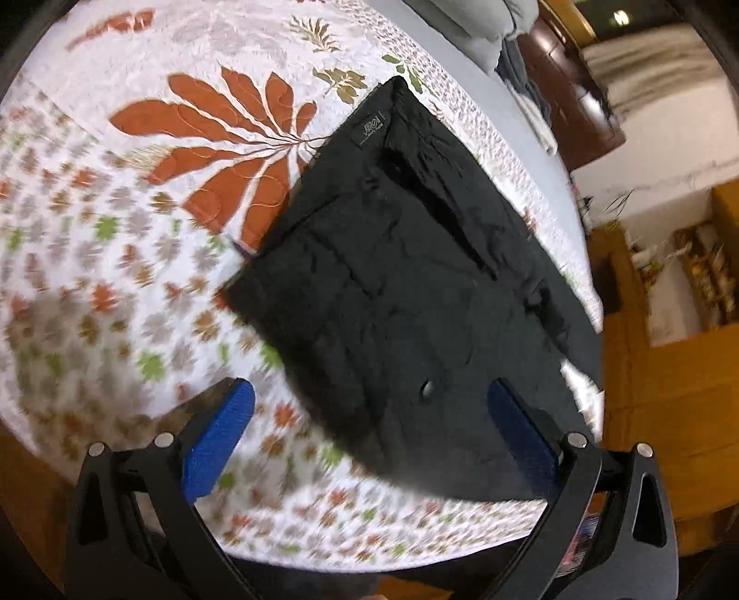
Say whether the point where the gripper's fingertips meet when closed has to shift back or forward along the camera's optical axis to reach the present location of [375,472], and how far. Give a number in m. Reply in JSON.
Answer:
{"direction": "forward", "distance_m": 0.025}

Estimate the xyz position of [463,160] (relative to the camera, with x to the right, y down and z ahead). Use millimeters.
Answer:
(116, -181, 313)

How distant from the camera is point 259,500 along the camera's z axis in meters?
0.11

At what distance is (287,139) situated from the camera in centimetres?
16.0

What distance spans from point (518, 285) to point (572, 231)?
32.02 inches

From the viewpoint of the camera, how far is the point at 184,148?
0.11m

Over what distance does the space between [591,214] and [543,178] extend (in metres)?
1.70

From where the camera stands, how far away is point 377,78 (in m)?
0.27

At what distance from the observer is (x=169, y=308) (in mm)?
100

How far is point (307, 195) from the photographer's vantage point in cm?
15.3

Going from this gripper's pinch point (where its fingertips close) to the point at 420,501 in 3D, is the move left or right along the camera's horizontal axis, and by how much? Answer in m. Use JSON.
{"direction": "right", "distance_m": 0.038}

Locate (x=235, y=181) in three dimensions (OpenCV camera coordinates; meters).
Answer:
(-0.073, -0.066, 0.130)

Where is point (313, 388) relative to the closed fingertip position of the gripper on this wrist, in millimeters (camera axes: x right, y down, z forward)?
(-29, 7, 4)

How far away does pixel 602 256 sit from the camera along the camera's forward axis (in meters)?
1.78

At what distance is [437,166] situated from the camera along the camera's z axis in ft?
0.83

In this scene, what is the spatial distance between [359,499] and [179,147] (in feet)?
0.76

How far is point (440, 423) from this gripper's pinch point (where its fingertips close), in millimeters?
80

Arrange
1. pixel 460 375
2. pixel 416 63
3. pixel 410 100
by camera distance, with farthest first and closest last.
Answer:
pixel 416 63 > pixel 410 100 > pixel 460 375

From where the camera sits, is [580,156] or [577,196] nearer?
[580,156]

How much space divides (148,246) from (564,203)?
4.010 ft

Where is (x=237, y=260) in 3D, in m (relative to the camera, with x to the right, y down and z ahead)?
(-0.064, -0.021, 0.125)

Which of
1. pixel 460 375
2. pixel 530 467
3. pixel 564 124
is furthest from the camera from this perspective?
pixel 564 124

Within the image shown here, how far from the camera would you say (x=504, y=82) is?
2.968 ft

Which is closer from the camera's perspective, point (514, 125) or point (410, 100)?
point (410, 100)

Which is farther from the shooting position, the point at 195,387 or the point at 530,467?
the point at 195,387

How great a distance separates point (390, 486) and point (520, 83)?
1.53 m
